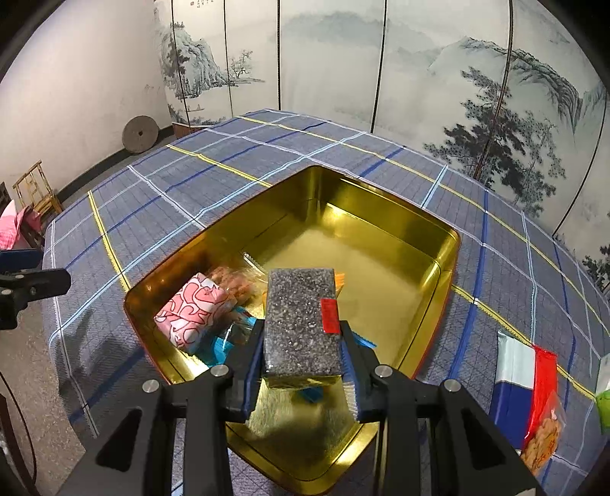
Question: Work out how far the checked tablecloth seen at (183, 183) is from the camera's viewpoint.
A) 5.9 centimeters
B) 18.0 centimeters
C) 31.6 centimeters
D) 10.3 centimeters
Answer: C

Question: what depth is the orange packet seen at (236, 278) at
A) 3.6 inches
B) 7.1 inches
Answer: B

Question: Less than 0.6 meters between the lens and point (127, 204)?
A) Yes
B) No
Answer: A

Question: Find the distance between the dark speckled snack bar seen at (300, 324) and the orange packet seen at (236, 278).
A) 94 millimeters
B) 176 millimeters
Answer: A

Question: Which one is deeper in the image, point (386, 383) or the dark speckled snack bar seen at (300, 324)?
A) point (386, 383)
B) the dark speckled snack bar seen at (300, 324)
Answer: B

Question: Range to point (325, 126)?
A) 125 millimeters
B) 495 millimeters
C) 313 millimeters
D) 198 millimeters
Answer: B

